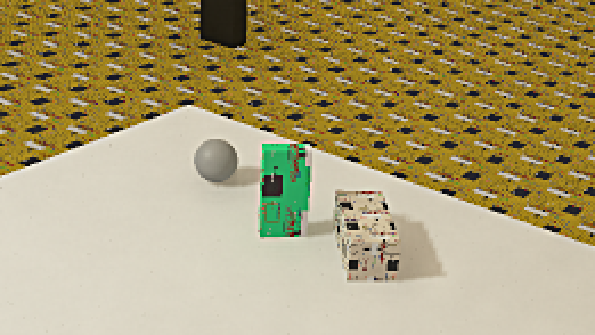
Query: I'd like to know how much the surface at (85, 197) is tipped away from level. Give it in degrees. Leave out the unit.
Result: 0
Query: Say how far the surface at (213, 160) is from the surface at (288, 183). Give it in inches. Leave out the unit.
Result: 6.2
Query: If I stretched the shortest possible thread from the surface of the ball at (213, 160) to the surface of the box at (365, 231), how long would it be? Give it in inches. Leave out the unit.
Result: 6.4
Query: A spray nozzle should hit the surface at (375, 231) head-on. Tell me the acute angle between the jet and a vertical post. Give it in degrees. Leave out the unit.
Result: 1
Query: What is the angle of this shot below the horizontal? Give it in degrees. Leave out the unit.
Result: 25
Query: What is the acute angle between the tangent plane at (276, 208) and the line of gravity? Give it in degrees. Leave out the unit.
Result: 0
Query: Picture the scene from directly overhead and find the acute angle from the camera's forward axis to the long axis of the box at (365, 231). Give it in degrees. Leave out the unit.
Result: 7
